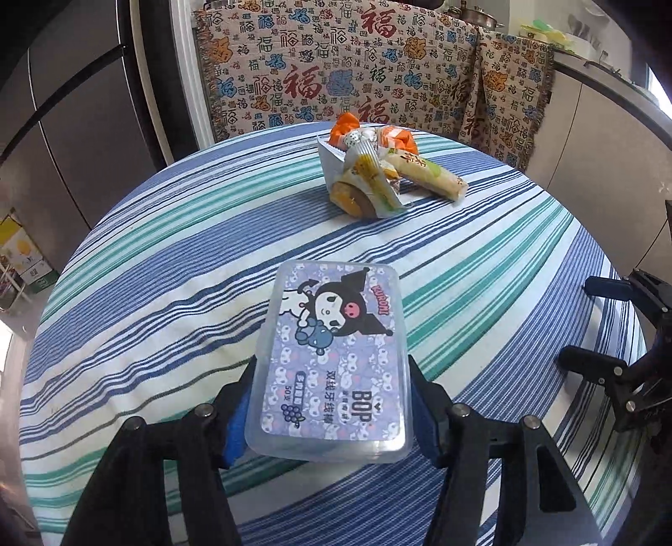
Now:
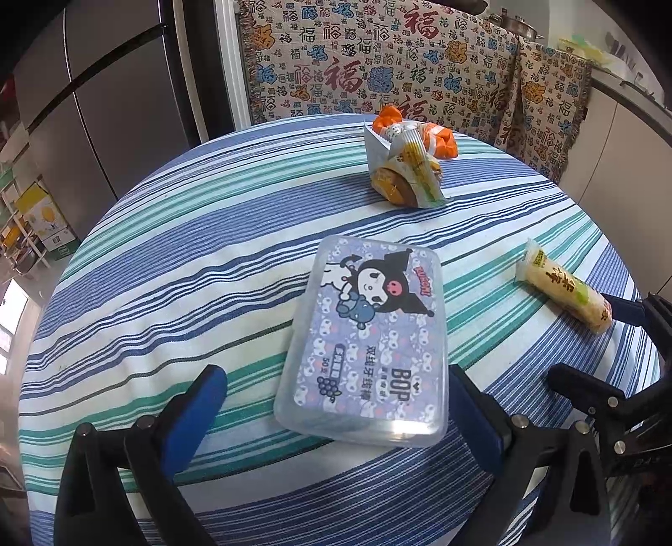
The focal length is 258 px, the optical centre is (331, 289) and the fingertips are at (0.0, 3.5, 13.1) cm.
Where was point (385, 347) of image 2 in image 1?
[344, 370]
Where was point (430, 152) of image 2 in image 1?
[387, 159]
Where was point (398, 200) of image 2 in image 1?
[357, 212]
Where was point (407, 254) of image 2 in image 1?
[364, 273]
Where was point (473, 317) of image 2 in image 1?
[440, 325]
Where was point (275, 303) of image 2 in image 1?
[242, 335]
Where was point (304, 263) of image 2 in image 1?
[266, 290]
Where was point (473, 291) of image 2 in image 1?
[438, 298]
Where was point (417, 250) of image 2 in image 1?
[375, 268]
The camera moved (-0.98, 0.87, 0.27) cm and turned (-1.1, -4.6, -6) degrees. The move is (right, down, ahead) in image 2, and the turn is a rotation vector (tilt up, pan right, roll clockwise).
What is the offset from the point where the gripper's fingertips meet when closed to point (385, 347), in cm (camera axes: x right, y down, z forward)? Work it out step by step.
In image 1: (344, 370)
Lens distortion: small
With the camera's turn undone = (344, 370) rotated by (1.1, 4.6, 6) degrees = (356, 367)
Parallax in x = 356 - 385 = -29 px
Pixels from centre = 356 - 331 = 25 px
Depth = (focal length * move right - pixels from centre * move ahead) / parallax = (258 * (-0.98) - 25 * 0.27) / (-29) = (-252.84 - 6.75) / (-29) = -259.59 / (-29) = 9.0 cm
Right of the camera = (x - centre x) * depth / focal length = (385 - 331) * 9.0 / 258 = 1.9 cm
Down from the camera = (y - centre y) * depth / focal length = (347 - 289) * 9.0 / 258 = 2.0 cm
From the fingertips = (right, down, depth) - fingertips = (1.9, 2.0, 9.0) - (0.0, 3.5, 13.1) = (1.9, -1.5, -4.1) cm
Between the fingers? no
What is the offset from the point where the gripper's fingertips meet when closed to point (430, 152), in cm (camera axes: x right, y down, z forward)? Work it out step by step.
In image 1: (387, 159)
Lens distortion: too large to triangulate
Depth by eye: about 24.8 cm
Right of the camera: about 11.3 cm
Down from the camera: about -15.7 cm
From the fingertips = (right, down, depth) - fingertips = (11.3, -15.7, 24.8) - (0.0, 3.5, 13.1) = (11.3, -19.2, 11.7) cm
Between the fingers? no
